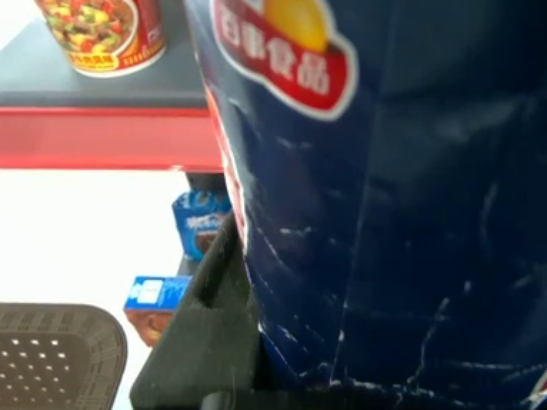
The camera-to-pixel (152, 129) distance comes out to 12 inches.
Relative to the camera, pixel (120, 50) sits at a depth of 12 inches.
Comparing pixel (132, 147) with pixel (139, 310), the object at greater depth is pixel (139, 310).
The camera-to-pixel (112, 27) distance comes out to 11 inches.
